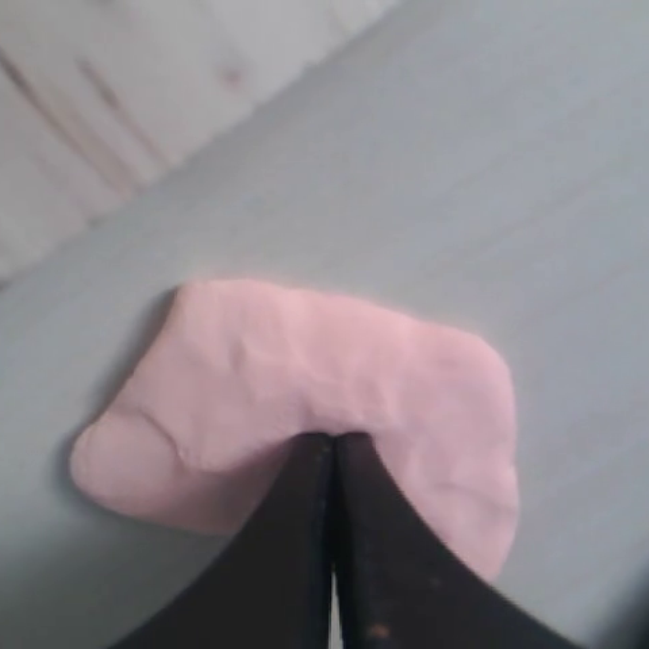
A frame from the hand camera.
the depth at the clay located at (x=254, y=364)? Report lengths in mm. A rough figure will do. Answer: 112 mm.
Please report the left/right offset of the clay located at (x=254, y=364) from the gripper. Report lengths in mm. A rough figure will do. Answer: 14 mm to the left.
